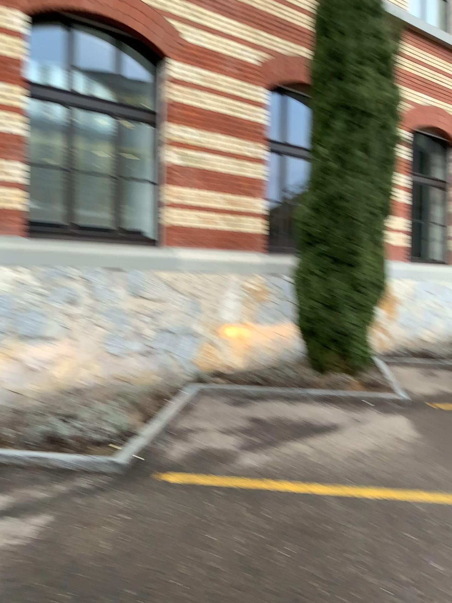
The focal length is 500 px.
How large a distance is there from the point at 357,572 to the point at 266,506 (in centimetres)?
78

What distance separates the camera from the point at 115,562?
236 cm

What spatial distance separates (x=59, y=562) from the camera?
7.81 feet

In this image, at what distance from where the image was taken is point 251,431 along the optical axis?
14.3ft

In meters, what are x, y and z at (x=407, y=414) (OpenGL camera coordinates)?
(1.76, -1.16, -4.82)

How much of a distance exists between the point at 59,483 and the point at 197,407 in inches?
66.7

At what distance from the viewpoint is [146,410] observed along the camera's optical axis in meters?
4.57

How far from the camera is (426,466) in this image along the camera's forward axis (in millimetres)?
3773

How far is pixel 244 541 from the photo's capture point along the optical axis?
2607mm

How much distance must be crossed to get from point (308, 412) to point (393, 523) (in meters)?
1.95

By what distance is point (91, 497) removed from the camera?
124 inches

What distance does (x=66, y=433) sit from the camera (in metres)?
3.84

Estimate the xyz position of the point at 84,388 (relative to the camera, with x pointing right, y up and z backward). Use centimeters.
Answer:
(-138, -92, -489)

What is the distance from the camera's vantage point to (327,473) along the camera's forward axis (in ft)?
11.4

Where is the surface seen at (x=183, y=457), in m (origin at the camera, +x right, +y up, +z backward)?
(-0.31, -1.23, -3.78)
